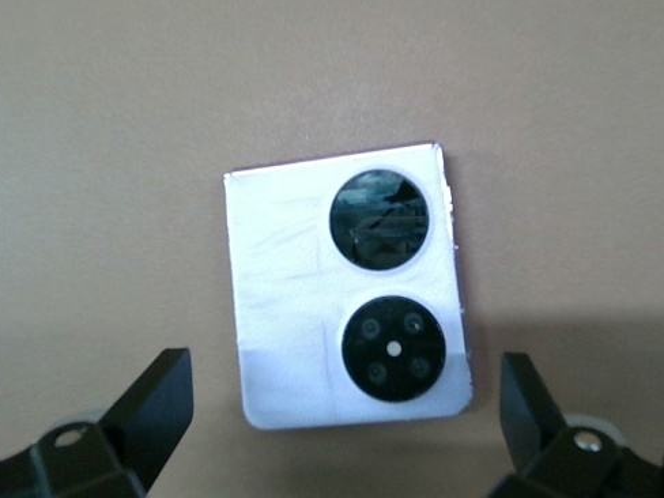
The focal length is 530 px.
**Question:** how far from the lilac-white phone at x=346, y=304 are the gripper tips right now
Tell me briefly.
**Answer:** The lilac-white phone at x=346, y=304 lies roughly 0.019 m from the fingertips.

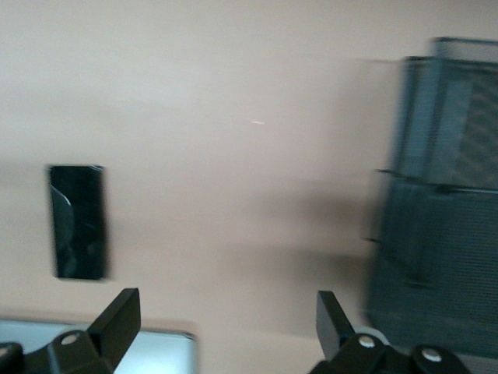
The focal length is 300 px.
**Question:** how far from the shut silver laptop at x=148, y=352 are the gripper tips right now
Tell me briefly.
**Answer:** The shut silver laptop at x=148, y=352 lies roughly 0.342 m from the fingertips.

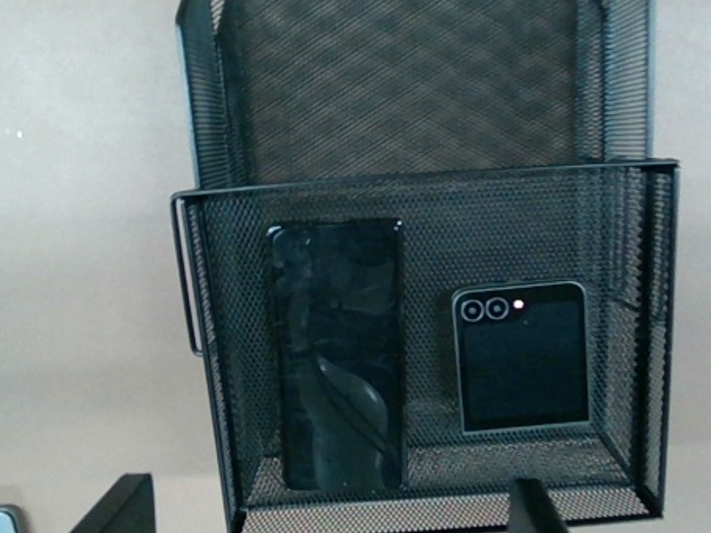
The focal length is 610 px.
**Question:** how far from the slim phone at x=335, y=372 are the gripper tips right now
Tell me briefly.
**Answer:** The slim phone at x=335, y=372 lies roughly 0.175 m from the fingertips.

